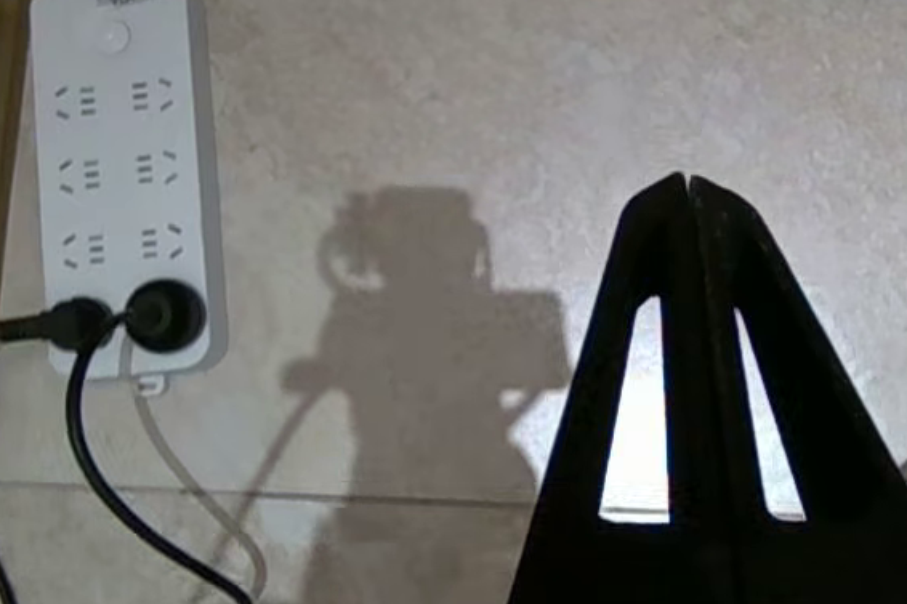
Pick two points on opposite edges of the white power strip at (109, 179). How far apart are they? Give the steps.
Physical size ≈ 9.5 cm
Edge pixels: (39, 184), (213, 173)
Apparent size = √((213 - 39)² + (184 - 173)²) = 174 px
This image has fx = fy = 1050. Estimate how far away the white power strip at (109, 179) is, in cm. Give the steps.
Distance = focal length × physical size / apparent size = 1050 × 9.5 / 174 = 57.3 cm
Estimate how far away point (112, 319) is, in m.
0.551
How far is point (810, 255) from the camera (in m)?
0.631
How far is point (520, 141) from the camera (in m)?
0.626
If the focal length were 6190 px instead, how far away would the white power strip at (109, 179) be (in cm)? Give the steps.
Distance = focal length × physical size / apparent size = 6190 × 9.5 / 174 = 338.0 cm
